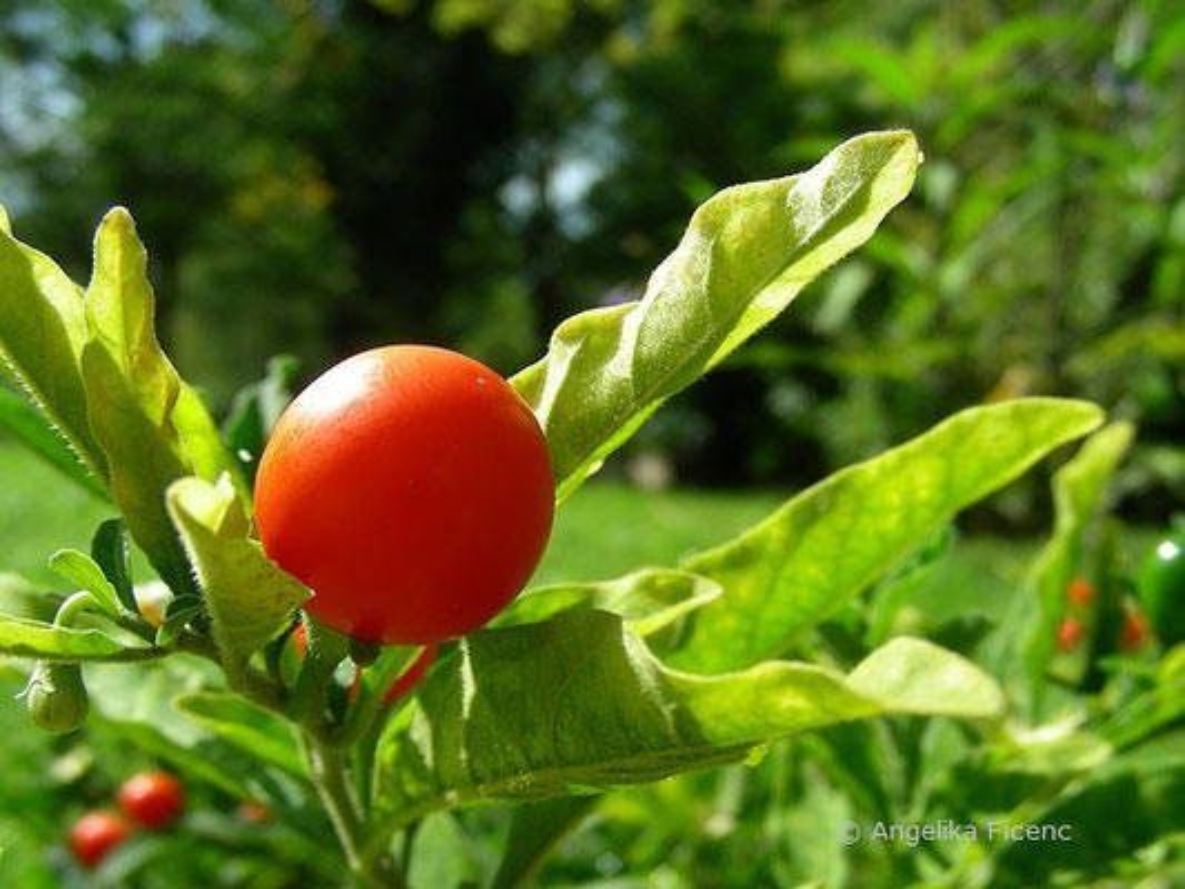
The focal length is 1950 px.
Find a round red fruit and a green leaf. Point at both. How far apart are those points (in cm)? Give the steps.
Round red fruit: pixel (407, 494), depth ≈ 9.9 cm
Green leaf: pixel (628, 714), depth ≈ 9.9 cm
Gap across the image ≈ 1.6 cm
Depth gap = 9.9 − 9.9 = 0.0 cm
Distance = √(gap across the image² + depth gap²) = √(1.6² + 0.0²) = 1.6 cm
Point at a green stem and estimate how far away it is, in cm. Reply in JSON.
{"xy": [336, 796], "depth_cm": 11.9}
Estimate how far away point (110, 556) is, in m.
0.107
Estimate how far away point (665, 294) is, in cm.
10.6
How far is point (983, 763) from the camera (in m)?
0.140
